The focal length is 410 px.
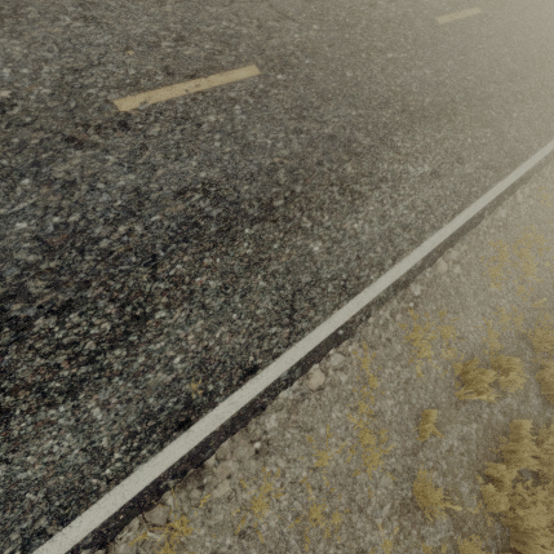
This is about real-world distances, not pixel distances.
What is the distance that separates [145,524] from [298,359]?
85.8 inches

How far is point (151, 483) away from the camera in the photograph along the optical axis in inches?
155

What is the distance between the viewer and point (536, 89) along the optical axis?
9.39 metres

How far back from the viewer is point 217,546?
161 inches

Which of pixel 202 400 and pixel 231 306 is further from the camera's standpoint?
pixel 231 306

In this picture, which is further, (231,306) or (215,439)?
(231,306)

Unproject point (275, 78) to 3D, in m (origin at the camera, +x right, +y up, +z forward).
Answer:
(-0.01, 3.01, 6.13)

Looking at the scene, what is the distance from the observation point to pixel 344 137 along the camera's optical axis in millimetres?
6285

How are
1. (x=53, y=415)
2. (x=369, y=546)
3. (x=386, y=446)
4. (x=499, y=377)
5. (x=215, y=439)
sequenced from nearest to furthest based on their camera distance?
(x=53, y=415), (x=215, y=439), (x=369, y=546), (x=386, y=446), (x=499, y=377)

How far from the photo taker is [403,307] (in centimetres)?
592

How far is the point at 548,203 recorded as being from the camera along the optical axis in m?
8.31

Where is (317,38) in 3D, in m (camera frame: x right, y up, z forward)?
(0.69, 4.07, 6.84)

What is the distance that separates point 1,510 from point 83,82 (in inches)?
174

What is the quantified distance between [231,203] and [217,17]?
3.19 m

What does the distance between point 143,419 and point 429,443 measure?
3562 millimetres

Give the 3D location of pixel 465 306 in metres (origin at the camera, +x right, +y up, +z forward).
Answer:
(2.97, -0.46, 6.41)

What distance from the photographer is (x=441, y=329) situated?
19.7ft

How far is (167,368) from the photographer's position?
4.25 m

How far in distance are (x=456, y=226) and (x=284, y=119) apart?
332 cm

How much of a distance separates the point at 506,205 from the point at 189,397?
6786 mm

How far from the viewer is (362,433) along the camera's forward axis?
16.4 feet

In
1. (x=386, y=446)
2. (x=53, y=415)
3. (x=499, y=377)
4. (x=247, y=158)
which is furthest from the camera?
(x=499, y=377)

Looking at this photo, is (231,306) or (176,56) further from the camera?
(176,56)
